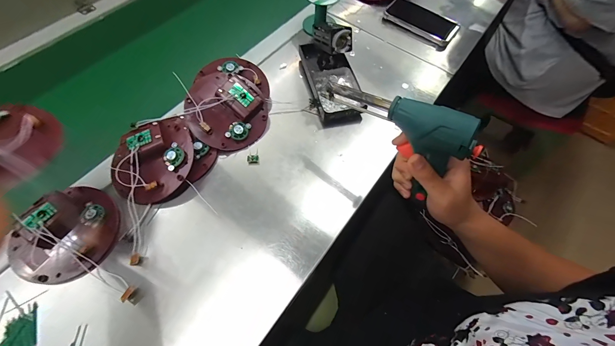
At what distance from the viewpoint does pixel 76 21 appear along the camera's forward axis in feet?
1.853

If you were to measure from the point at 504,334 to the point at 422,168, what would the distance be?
0.536 feet

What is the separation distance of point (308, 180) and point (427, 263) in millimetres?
293

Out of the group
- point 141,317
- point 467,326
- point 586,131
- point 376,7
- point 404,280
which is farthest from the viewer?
point 586,131

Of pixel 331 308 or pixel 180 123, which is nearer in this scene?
pixel 180 123

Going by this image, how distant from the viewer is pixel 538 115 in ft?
2.701

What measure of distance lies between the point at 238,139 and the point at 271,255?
0.289 meters

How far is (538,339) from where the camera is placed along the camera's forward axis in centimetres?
21.3

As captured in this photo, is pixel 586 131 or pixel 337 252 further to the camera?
pixel 586 131

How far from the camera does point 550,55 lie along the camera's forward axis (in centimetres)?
69.8

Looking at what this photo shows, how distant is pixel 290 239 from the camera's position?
0.598 meters

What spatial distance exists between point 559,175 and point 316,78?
1646mm

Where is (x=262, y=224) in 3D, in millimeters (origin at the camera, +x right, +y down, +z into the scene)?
(-99, 113, 597)

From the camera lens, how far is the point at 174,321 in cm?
50.3

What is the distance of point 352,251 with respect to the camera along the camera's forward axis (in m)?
0.579

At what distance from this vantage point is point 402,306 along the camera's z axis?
0.550 meters

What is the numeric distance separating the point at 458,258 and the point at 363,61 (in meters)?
0.424

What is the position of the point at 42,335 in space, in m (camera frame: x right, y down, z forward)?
(-0.300, 0.184, 0.309)

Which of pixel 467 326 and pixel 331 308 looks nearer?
pixel 467 326

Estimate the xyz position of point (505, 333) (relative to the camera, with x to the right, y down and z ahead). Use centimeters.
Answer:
(16.7, 13.5, 23.1)

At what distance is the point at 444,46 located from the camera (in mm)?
554

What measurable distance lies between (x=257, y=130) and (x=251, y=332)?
0.386 metres

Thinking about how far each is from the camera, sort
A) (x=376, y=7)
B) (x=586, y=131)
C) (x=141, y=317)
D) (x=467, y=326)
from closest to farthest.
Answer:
(x=467, y=326)
(x=141, y=317)
(x=376, y=7)
(x=586, y=131)
